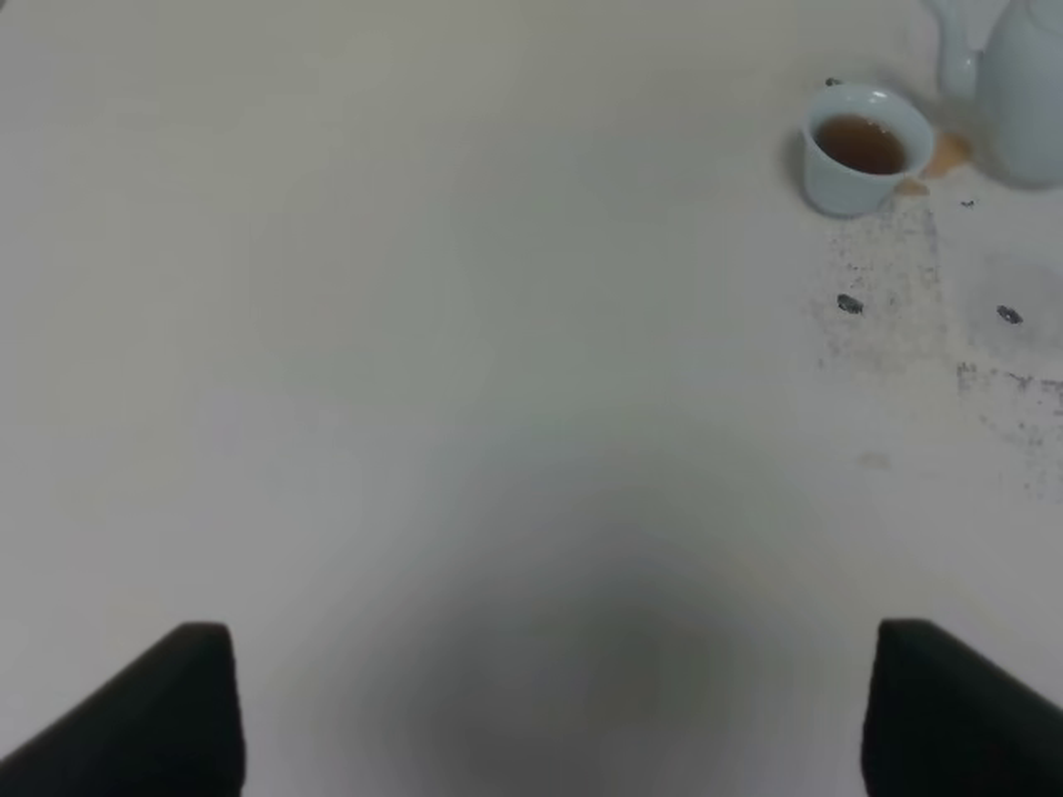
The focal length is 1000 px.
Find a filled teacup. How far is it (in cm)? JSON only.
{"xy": [864, 146], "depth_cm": 47.1}
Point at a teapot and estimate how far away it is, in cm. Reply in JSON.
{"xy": [1017, 93], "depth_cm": 46.4}
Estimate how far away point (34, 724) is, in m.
0.326
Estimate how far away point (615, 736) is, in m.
0.342
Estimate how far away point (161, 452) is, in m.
0.383
